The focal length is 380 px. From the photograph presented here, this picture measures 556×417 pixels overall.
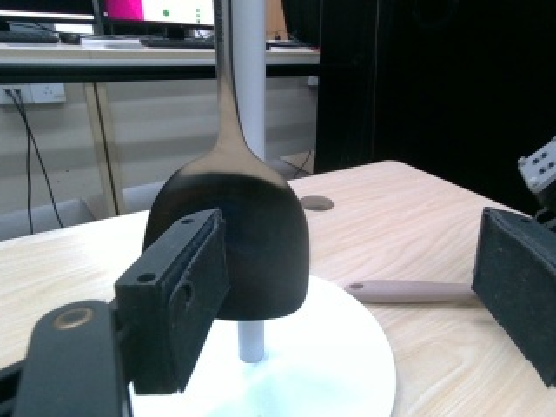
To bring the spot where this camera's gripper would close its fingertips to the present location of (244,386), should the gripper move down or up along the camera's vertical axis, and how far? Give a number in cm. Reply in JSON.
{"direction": "down", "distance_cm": 11.1}

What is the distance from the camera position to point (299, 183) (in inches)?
23.15

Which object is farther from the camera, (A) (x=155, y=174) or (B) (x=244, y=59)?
(A) (x=155, y=174)

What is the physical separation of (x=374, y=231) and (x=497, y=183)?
0.973 meters

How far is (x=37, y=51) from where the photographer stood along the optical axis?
1151mm

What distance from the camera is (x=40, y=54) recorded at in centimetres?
116.2

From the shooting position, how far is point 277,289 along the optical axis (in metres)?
0.179

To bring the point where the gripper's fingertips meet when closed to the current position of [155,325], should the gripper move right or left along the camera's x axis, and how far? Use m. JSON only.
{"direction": "left", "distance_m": 0.043}

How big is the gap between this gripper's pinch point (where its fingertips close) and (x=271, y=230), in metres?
0.065

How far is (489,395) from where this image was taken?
10.07 inches

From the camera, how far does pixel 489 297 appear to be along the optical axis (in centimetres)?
9.2

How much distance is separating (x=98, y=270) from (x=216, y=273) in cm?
32.8

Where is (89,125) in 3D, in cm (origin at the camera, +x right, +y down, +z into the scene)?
(-62.2, -27.5, 131.7)

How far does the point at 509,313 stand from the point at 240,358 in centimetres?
22.2

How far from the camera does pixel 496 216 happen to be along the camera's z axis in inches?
3.55

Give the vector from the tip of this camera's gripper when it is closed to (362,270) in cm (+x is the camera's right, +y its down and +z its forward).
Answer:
(6.8, 5.7, 27.7)

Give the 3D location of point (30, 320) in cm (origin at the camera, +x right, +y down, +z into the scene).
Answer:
(-19.8, 9.0, 32.2)

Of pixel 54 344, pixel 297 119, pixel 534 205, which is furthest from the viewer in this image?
pixel 297 119

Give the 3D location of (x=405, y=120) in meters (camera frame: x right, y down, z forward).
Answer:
(0.510, -0.350, 1.456)

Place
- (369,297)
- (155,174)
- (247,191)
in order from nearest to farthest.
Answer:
(247,191) → (369,297) → (155,174)

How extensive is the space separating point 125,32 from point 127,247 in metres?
1.497

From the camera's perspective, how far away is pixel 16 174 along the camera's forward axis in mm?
1252

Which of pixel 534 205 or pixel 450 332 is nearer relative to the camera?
pixel 450 332

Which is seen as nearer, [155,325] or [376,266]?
[155,325]

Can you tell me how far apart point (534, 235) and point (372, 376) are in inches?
8.32

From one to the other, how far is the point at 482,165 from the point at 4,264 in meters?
1.301

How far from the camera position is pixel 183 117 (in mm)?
1497
